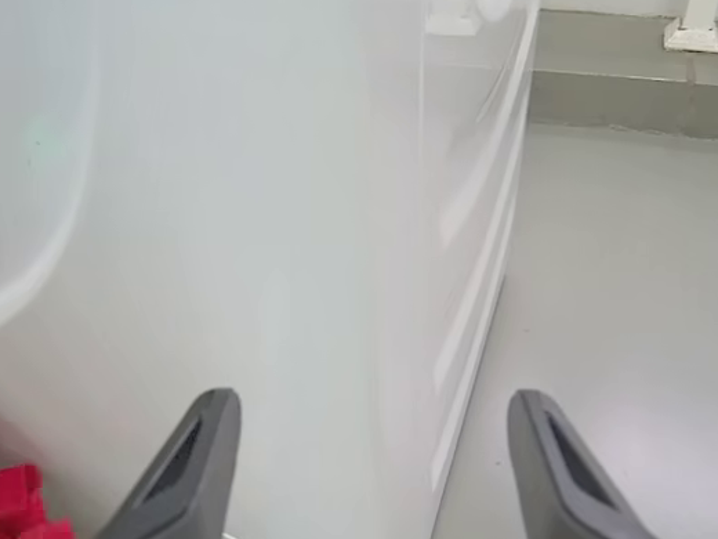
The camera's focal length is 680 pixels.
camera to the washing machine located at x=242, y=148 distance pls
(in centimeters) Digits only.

17.9

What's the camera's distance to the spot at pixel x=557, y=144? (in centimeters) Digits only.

82.9

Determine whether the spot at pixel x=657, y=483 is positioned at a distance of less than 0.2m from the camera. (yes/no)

no

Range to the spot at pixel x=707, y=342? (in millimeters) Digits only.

584

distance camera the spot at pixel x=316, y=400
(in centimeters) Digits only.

23.6

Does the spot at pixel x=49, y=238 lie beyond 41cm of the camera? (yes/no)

no

